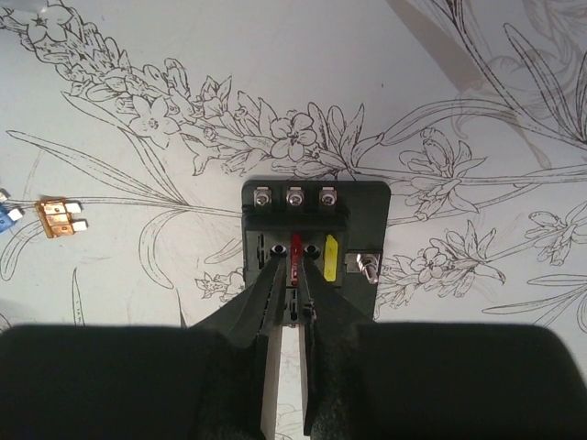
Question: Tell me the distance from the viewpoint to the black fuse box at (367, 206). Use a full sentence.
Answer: From the lens, the black fuse box at (367, 206) is about 174 mm away.

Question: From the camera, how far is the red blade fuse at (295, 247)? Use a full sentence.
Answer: The camera sees the red blade fuse at (295, 247) at a depth of 160 mm.

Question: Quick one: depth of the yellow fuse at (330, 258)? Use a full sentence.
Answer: From where the picture was taken, the yellow fuse at (330, 258) is about 167 mm away.

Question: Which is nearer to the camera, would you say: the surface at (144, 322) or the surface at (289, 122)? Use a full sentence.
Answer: Between the surface at (144, 322) and the surface at (289, 122), the one more in the foreground is the surface at (289, 122).

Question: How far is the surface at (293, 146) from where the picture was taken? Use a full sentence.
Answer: The distance from the camera to the surface at (293, 146) is 165 mm.

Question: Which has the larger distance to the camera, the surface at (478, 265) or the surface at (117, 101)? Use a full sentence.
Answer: In this photo, of the surface at (478, 265) and the surface at (117, 101), the more distant one is the surface at (478, 265).

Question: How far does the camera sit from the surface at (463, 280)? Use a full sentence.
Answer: Seen from the camera, the surface at (463, 280) lies at a depth of 200 mm.

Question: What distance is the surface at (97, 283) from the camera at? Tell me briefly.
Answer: The surface at (97, 283) sits 194 mm from the camera.

